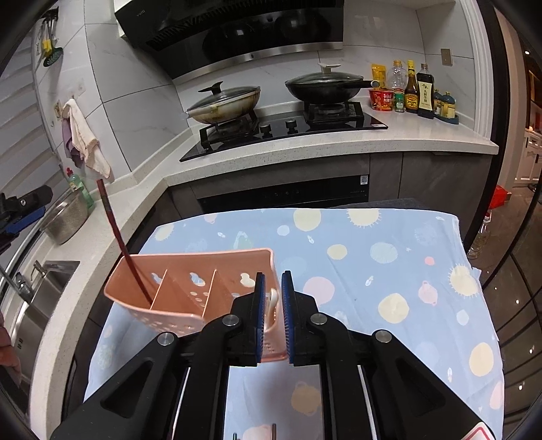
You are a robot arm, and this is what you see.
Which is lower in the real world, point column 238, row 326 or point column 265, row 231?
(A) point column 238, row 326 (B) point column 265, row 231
B
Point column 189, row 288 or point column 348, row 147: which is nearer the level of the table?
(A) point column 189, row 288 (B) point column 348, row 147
B
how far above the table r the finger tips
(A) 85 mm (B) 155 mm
B
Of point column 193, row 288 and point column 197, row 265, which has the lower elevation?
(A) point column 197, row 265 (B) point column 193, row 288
B
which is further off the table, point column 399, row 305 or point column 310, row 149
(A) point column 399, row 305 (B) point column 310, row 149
B
